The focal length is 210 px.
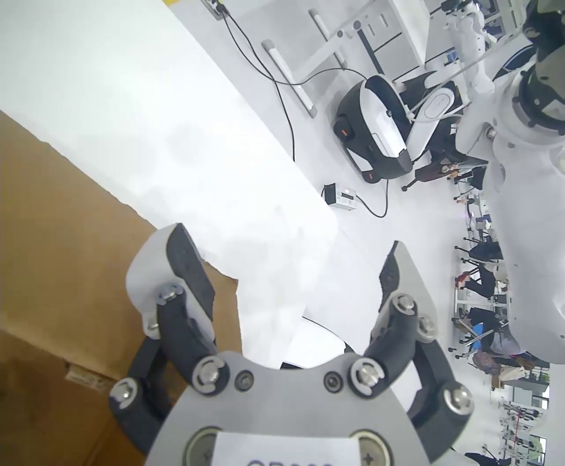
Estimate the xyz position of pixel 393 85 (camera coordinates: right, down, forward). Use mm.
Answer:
(782, -1102, 1515)

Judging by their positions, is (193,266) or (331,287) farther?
(331,287)

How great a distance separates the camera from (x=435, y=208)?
2891mm

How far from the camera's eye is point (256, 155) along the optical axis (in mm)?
322

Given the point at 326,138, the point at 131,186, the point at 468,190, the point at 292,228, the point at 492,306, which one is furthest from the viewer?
the point at 468,190

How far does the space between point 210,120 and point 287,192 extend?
0.155 meters

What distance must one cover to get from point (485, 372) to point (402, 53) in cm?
449.9

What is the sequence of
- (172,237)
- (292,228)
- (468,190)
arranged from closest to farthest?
(172,237), (292,228), (468,190)

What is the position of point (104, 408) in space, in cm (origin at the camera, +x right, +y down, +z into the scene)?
(-16.8, 16.1, 17.6)

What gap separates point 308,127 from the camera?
1.347 m

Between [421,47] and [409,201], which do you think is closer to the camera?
[421,47]

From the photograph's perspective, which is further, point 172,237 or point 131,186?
point 131,186

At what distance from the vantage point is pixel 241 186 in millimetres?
300

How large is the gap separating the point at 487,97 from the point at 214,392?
0.344 metres

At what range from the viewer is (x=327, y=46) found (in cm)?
100.4

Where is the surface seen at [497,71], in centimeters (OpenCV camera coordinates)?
(105.0, -81.2, 92.3)

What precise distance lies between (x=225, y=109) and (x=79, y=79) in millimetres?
160

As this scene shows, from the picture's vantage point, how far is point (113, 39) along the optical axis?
8.20 inches

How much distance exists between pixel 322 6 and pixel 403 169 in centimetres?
152.7

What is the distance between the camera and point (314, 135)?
4.503 feet

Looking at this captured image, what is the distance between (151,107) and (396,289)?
299 millimetres

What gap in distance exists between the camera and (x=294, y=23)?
137.1 cm

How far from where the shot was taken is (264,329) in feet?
0.993
